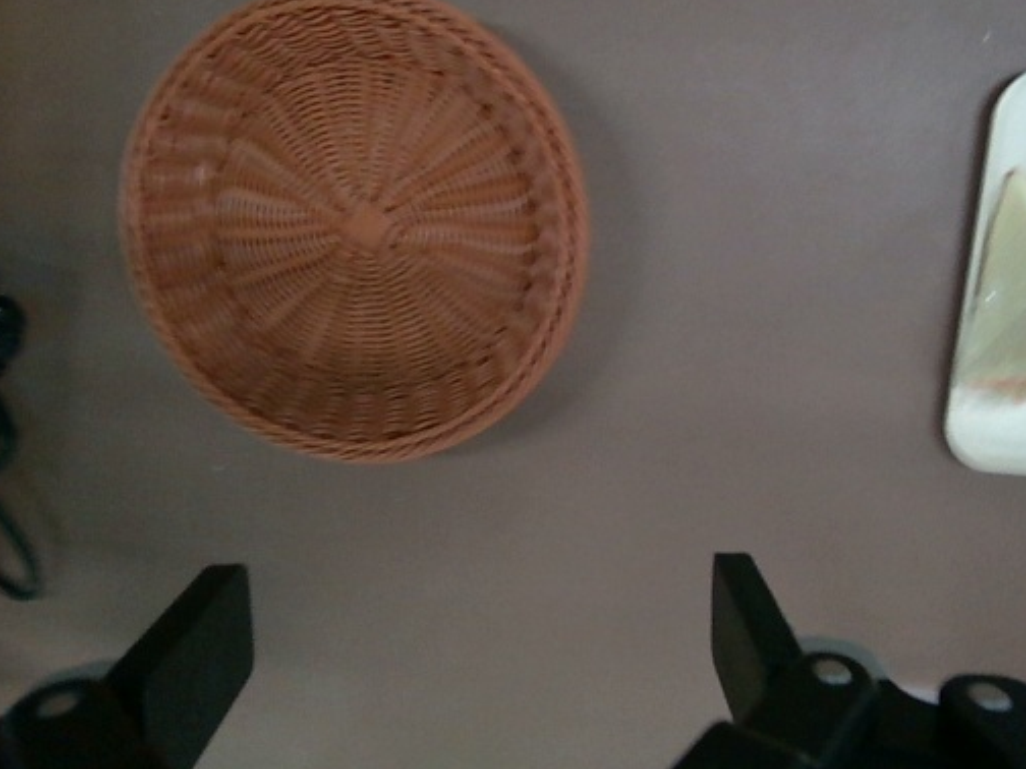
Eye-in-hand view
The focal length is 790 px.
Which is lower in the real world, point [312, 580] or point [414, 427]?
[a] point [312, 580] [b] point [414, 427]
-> [a] point [312, 580]
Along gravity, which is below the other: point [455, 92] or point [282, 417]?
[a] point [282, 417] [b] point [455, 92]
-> [b] point [455, 92]
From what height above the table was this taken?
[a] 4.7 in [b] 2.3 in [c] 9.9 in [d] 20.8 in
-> [d] 20.8 in
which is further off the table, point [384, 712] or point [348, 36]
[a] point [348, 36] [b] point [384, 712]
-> [a] point [348, 36]
